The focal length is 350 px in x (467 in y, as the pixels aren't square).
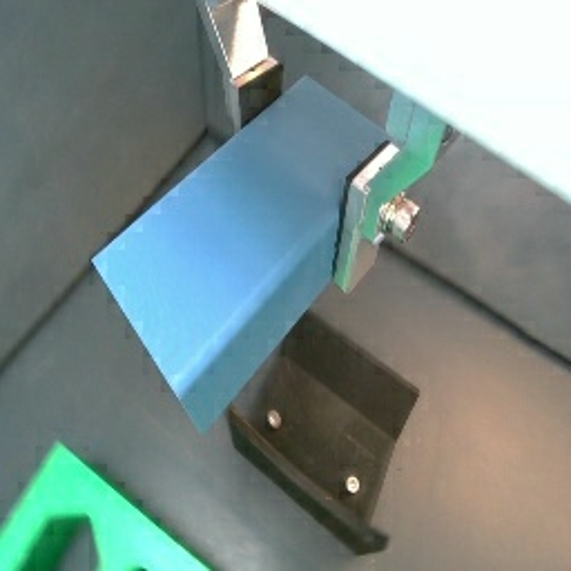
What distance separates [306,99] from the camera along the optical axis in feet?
0.51

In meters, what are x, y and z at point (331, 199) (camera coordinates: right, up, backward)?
(0.019, 0.025, -0.129)

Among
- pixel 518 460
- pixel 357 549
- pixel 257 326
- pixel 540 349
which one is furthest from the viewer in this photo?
pixel 540 349

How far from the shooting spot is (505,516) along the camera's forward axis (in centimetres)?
28.7

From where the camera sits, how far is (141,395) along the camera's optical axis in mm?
315

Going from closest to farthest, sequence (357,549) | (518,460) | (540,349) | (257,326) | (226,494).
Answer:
(257,326) < (357,549) < (226,494) < (518,460) < (540,349)

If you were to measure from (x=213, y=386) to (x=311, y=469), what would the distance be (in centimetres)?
20.4

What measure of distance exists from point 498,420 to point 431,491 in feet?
0.29

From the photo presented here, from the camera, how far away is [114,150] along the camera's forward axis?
373 mm

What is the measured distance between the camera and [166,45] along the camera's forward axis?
40.7 centimetres

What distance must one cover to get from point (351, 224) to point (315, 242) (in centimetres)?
1.4

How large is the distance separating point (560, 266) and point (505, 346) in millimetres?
76

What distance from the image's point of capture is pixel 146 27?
391 mm

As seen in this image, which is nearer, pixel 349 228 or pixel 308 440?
pixel 349 228

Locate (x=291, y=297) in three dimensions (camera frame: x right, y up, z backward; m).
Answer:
(0.004, -0.003, -0.128)

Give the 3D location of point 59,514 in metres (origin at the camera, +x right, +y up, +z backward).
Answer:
(-0.147, -0.114, -0.232)

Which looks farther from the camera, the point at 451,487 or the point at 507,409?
the point at 507,409

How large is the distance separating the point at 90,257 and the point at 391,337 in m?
0.32

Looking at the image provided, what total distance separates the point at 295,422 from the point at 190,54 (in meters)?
0.35

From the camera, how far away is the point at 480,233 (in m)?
0.35

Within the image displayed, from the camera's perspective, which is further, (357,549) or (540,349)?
(540,349)

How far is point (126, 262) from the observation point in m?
0.12

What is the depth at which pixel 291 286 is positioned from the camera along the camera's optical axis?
0.406 ft
